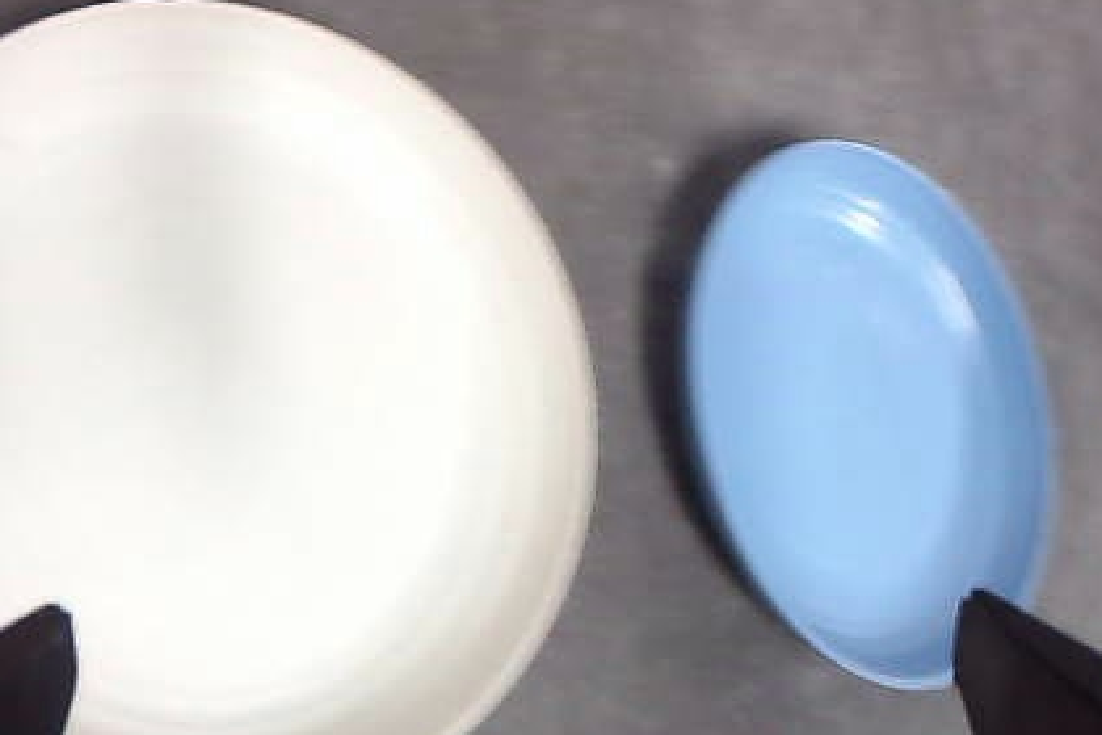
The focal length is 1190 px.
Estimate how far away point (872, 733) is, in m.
0.44
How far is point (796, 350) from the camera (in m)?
0.43
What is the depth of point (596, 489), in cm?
38.2
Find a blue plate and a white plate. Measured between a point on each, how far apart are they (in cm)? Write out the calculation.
Blue plate: at (864, 410), depth ≈ 45.3 cm
White plate: at (198, 405), depth ≈ 31.2 cm
Gap across the image ≈ 21.5 cm
Depth gap = 45.3 - 31.2 = 14.1 cm
Total distance = √(gap across the image² + depth gap²) = √(21.5² + 14.1²) = 25.7 cm
